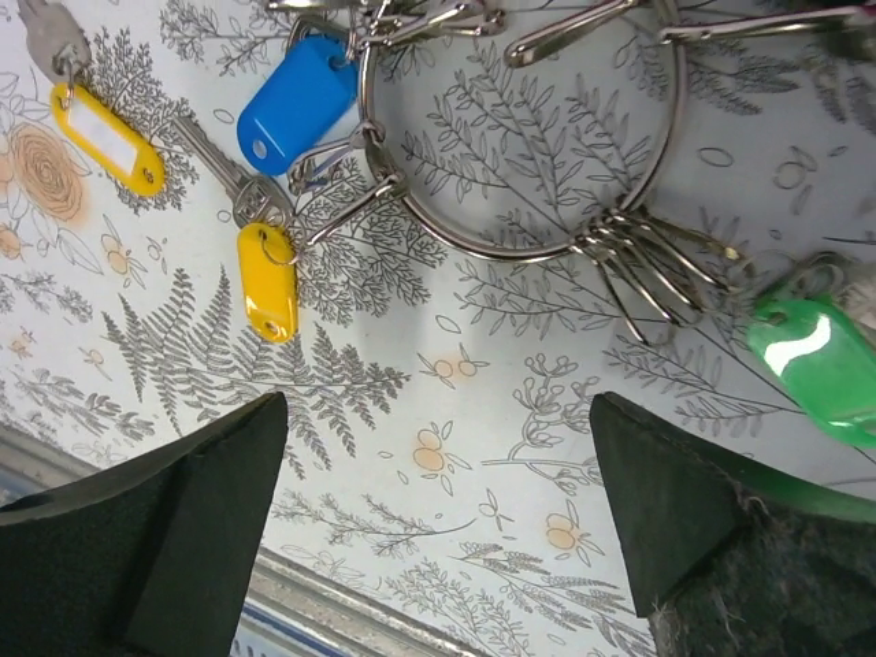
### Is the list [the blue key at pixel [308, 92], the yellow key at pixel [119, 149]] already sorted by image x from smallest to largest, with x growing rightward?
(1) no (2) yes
(1) no

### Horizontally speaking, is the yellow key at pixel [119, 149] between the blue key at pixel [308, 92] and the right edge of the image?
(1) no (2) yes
(1) no

